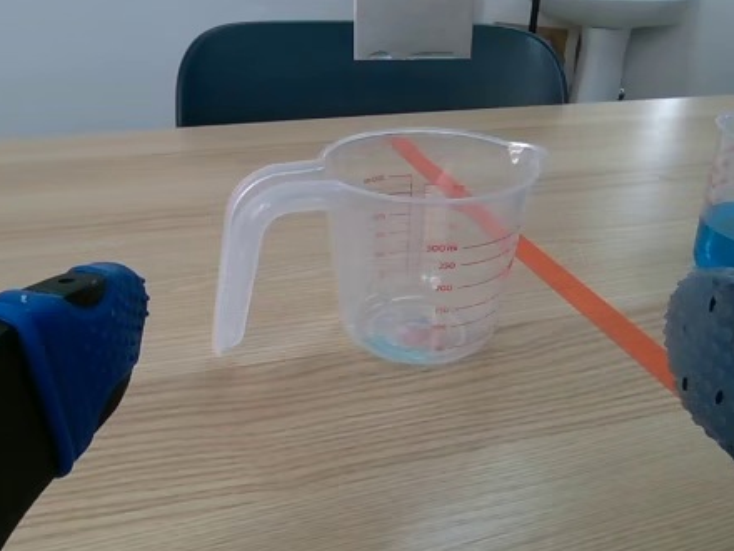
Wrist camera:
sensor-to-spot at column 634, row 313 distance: 350 mm.
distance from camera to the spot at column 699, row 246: 378 mm.
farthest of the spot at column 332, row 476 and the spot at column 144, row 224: The spot at column 144, row 224.
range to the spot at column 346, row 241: 268 mm.
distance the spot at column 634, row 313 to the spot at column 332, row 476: 198 mm.
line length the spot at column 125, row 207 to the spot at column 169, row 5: 702 mm.
